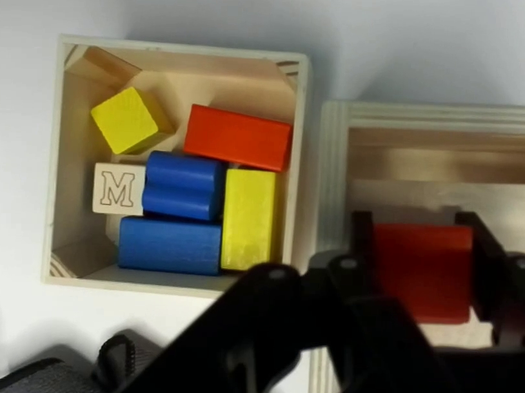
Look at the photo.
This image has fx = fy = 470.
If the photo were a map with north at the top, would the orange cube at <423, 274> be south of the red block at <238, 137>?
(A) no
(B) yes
(B)
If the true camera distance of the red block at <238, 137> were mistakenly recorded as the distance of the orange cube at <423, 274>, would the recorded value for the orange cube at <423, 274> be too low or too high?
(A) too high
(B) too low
(A)
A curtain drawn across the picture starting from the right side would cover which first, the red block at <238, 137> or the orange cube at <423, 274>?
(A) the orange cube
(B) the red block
(A)
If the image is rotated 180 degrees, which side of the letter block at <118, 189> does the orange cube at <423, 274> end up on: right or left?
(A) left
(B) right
(A)
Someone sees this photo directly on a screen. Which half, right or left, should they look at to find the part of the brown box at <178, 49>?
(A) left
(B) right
(A)
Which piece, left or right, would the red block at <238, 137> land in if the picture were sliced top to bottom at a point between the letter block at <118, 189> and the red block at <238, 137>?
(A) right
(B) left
(A)
